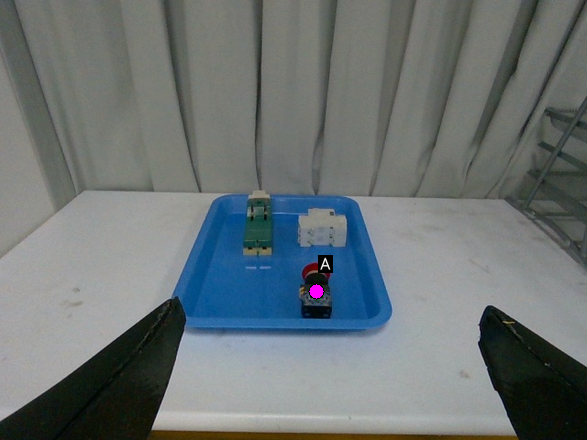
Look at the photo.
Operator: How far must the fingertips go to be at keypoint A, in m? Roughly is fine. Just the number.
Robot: 0.35
